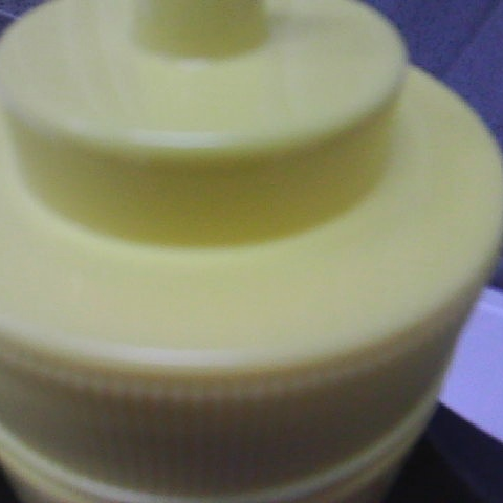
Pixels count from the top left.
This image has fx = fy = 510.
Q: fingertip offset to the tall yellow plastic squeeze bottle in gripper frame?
Left by 0.3 cm, up by 5.0 cm, back by 4.0 cm.
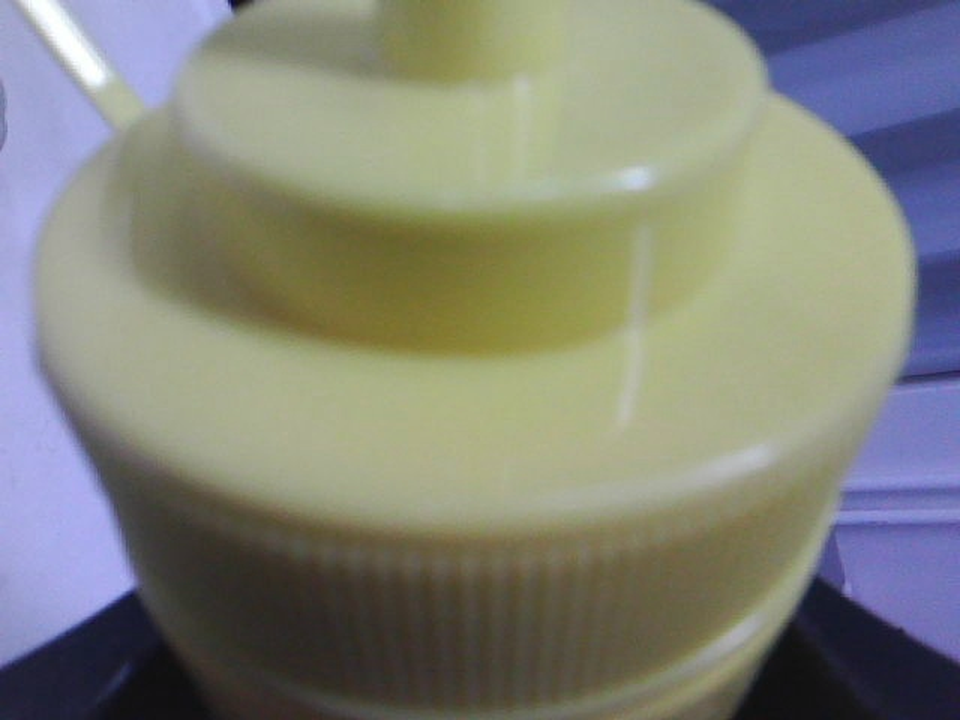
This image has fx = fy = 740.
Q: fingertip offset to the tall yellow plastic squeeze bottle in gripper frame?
Left by 0.3 cm, up by 5.0 cm, back by 3.8 cm.
